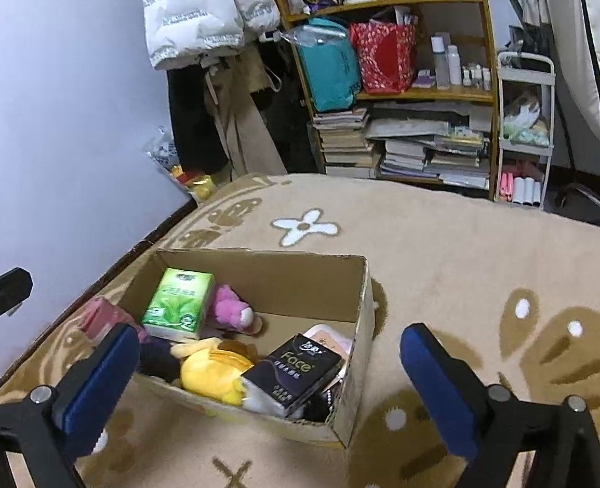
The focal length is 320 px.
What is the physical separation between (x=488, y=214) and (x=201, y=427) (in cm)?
48.7

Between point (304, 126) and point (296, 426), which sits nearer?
point (296, 426)

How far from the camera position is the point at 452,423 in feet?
0.233

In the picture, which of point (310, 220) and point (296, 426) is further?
point (310, 220)

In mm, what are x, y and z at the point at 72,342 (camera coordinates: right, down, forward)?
(-367, 167, 410)

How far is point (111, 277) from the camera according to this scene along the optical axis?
119.3cm

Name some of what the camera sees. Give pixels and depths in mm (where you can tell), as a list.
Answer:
- pink plush (232, 308): 320 mm
- green tissue pack (178, 303): 288 mm
- yellow plush (209, 371): 251 mm
- open cardboard box (356, 306)

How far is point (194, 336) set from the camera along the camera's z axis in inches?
10.88

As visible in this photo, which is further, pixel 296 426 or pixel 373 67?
pixel 373 67

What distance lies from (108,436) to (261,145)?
1.124 m

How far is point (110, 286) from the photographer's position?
529 mm

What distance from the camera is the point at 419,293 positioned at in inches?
14.21

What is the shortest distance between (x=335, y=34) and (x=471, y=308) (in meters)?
0.942

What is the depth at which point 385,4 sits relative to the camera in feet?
2.542

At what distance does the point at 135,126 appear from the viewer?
1132 mm

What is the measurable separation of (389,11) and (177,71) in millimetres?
769

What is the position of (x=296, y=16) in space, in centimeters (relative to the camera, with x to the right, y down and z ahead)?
(0.8, -77.3, 89.7)

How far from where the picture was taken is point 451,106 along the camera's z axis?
3.125ft
